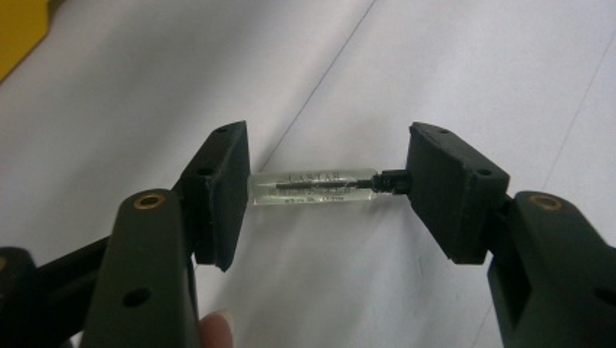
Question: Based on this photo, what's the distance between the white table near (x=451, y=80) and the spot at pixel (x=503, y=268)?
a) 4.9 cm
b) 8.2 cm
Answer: b

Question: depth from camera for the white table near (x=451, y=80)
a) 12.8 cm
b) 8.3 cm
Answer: a

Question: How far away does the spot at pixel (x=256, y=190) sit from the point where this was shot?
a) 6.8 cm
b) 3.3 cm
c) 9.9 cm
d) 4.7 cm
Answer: c

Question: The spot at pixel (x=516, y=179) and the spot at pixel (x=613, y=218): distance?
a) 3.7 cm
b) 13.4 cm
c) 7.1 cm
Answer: a

